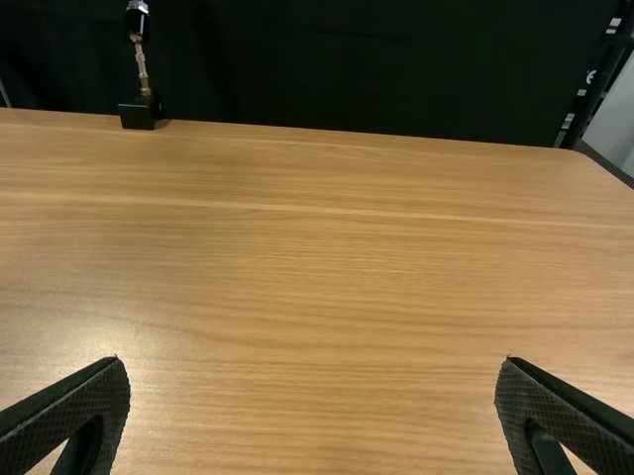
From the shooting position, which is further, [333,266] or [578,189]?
[578,189]

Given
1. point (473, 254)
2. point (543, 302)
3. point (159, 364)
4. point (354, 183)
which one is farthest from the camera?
point (354, 183)

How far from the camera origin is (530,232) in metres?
0.419

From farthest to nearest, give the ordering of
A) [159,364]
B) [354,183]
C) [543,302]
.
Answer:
[354,183]
[543,302]
[159,364]

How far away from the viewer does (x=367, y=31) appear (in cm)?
69.9

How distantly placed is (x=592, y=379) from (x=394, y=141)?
41.3 centimetres

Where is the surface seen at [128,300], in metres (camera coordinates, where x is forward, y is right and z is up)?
(0.296, -0.141, -0.047)

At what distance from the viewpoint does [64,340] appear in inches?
10.30

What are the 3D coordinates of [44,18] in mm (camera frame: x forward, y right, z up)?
(683, -478, 397)

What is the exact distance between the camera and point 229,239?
365 millimetres

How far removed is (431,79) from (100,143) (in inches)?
23.76

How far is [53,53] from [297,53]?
0.458 metres

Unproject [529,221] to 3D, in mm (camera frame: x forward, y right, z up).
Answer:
(436, 249, 21)

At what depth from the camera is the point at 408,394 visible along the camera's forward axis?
25.1 cm

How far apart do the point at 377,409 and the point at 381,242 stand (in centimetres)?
17.6

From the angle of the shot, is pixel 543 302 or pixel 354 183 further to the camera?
pixel 354 183

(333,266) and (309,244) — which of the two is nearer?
(333,266)

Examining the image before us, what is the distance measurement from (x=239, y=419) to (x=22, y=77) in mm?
839

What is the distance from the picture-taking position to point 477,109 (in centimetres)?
79.7

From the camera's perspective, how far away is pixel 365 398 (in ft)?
0.808

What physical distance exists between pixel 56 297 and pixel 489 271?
36.9cm

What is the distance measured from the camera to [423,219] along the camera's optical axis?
42.2 centimetres

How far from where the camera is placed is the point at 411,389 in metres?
0.254
